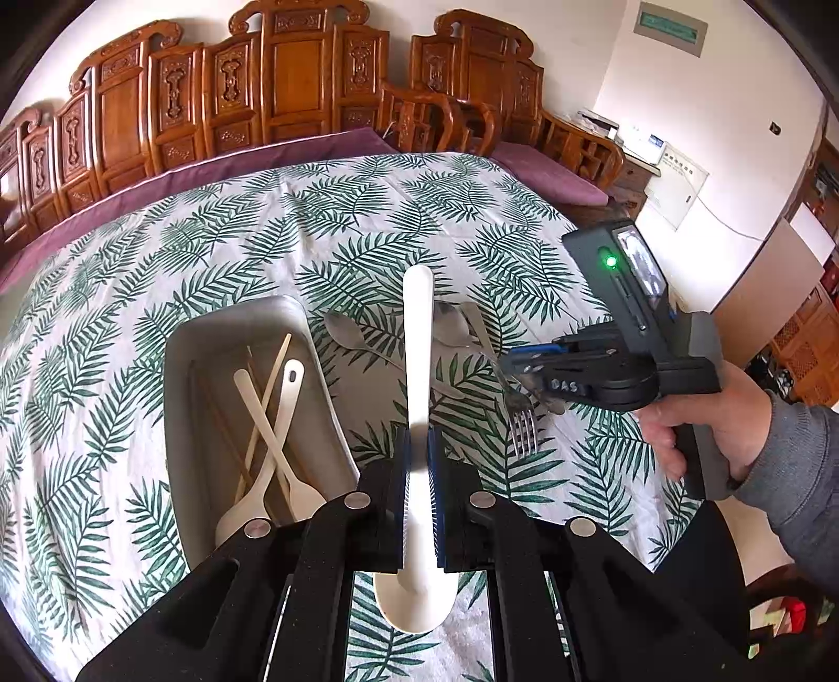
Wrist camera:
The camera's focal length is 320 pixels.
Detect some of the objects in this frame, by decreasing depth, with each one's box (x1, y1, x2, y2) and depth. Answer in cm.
wooden side cabinet: [606, 154, 660, 220]; 124.3 cm
purple seat cushion: [491, 141, 608, 206]; 93.0 cm
carved wooden armchair: [376, 83, 501, 156]; 82.8 cm
metal spoon: [433, 301, 565, 415]; 32.5 cm
metal spoon: [324, 312, 466, 400]; 30.3 cm
gray metal tray: [164, 295, 359, 568]; 24.1 cm
wooden chopstick: [196, 372, 254, 486]; 22.7 cm

